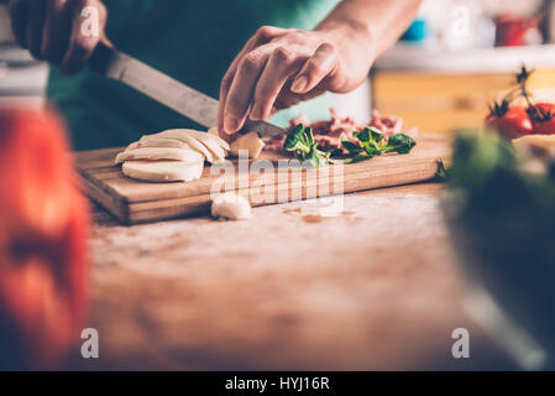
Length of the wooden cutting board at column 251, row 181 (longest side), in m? 0.337 meters.
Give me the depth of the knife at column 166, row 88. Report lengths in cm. 87.9 centimeters.
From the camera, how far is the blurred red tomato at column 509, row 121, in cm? 85.0 centimeters.
